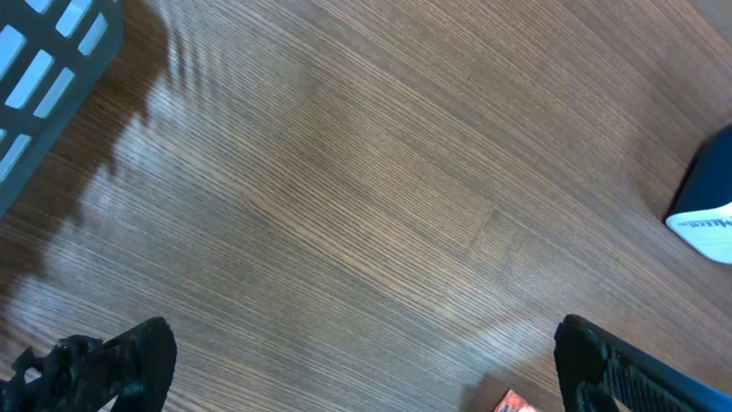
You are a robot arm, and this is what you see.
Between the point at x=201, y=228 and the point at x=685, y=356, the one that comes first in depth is the point at x=201, y=228.
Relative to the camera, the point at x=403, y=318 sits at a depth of 0.274 meters.
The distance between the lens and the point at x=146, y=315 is 0.230 meters.
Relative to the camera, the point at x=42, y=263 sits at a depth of 0.216 meters.
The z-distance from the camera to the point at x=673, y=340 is 0.342 meters.
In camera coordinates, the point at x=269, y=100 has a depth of 0.251 meters.
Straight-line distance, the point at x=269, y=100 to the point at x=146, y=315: 0.159 meters.
